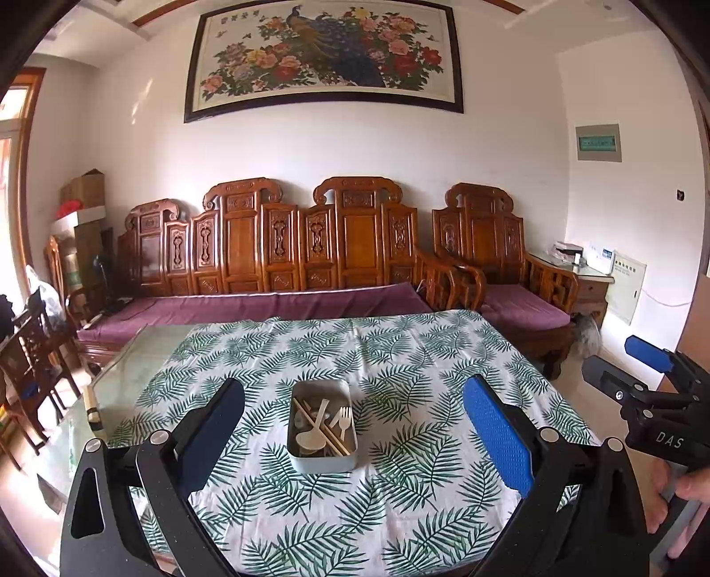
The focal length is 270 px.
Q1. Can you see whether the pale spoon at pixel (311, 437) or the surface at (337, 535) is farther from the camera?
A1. The pale spoon at pixel (311, 437)

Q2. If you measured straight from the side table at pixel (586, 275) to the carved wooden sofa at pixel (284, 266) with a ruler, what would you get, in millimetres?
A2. 1897 millimetres

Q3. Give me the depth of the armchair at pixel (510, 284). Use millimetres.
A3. 1648 millimetres

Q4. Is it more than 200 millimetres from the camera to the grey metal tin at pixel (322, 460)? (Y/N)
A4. Y

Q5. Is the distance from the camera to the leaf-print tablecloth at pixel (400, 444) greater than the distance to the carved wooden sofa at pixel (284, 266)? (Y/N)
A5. N

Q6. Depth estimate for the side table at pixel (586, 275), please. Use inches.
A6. 49.3 inches

